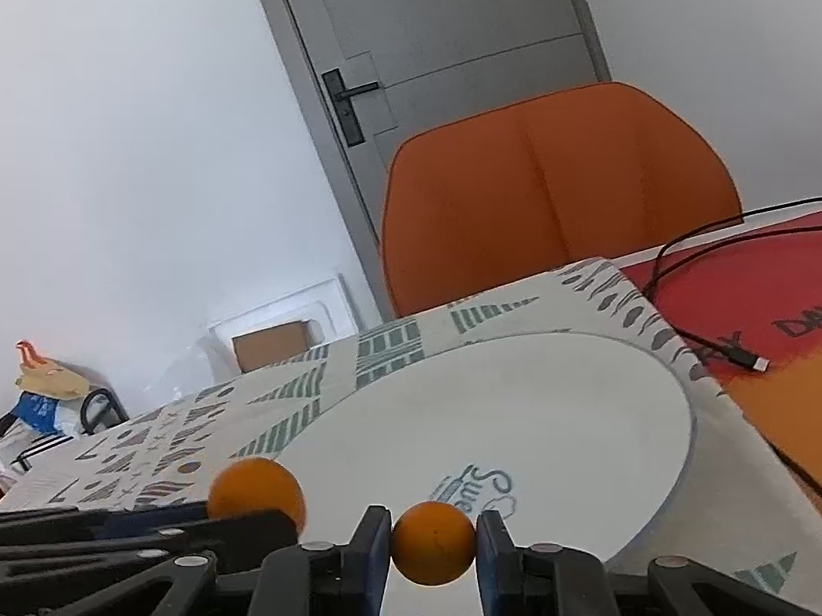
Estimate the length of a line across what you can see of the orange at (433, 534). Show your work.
Actual span ≈ 1.9 cm
Opposite edges: (433, 501), (433, 585)
Span in pixels = 585 − 501 = 84 px
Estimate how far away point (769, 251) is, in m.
0.418
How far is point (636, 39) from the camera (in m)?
1.220
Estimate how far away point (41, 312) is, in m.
1.682
